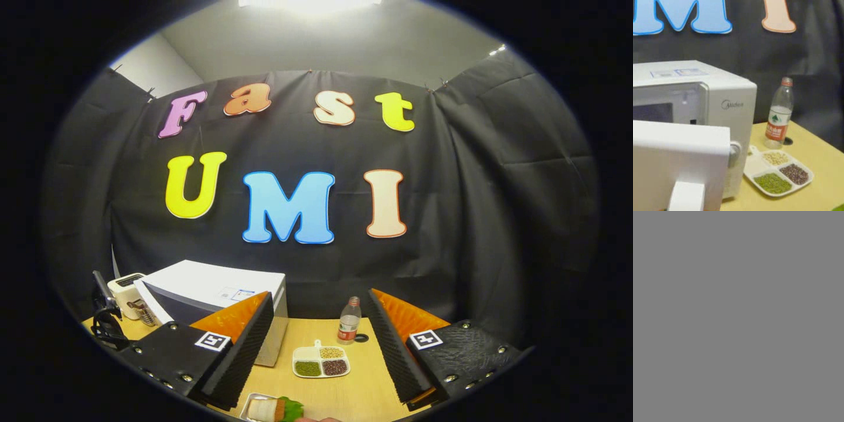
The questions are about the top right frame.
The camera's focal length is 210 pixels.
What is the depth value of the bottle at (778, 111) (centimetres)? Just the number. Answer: 57.7
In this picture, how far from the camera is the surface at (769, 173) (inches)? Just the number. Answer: 19.2
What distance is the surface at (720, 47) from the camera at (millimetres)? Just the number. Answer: 682
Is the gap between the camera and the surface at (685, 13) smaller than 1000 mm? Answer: Yes.
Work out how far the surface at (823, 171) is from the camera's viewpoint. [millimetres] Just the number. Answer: 535
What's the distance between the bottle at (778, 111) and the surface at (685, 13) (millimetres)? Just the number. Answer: 441
